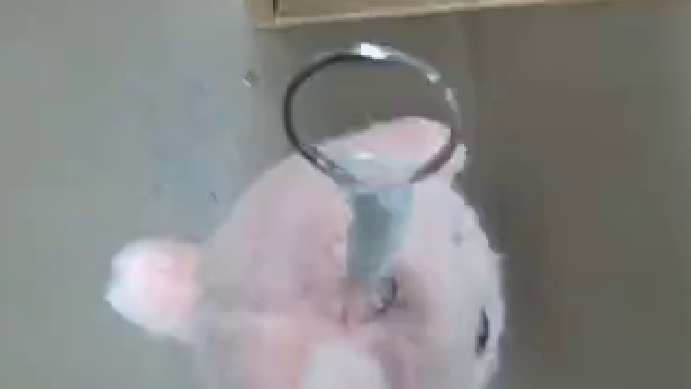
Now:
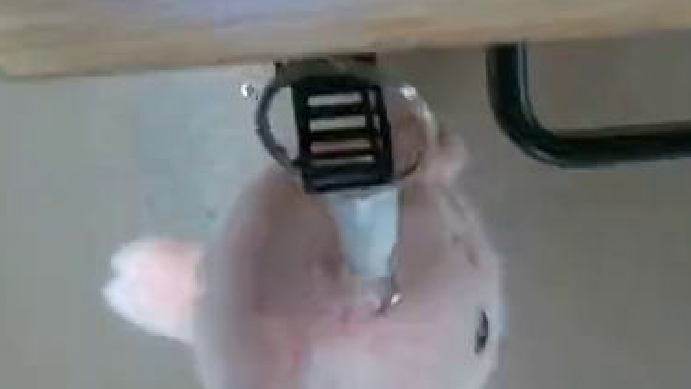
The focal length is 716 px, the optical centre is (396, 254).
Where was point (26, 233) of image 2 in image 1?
[36, 219]
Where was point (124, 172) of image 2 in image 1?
[134, 156]
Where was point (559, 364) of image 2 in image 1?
[559, 339]
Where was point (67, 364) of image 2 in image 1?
[68, 355]
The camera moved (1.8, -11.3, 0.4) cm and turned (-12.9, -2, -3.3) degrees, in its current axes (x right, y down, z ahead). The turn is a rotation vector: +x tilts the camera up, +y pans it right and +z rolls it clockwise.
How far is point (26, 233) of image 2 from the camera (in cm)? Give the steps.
Same point in image 1: (36, 219)
Lens distortion: small
Corrected for the turn = (36, 219) rotated by (12.9, 2, 3.3) degrees = (60, 34)
Shift in y = 34 − 233 = -199 px
Pixels from centre = 34 − 254 = -220 px
Depth = (focal length × move down − pixels from centre × move ahead) / shift = (716 × (-11.3) − (-220) × 0.4) / (-199) = (-8090.8 − (-88)) / (-199) = -8002.8 / (-199) = 40.2 cm
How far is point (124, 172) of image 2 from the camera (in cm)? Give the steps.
Same point in image 1: (134, 156)
Lens distortion: small
Corrected for the turn = (134, 156) rotated by (12.9, 2, 3.3) degrees = (158, -29)
Shift in y = -29 − 172 = -201 px
Pixels from centre = -29 − 254 = -283 px
Depth = (focal length × move down − pixels from centre × move ahead) / shift = (716 × (-11.3) − (-283) × 0.4) / (-201) = (-8090.8 − (-113.2)) / (-201) = -7977.6 / (-201) = 39.7 cm
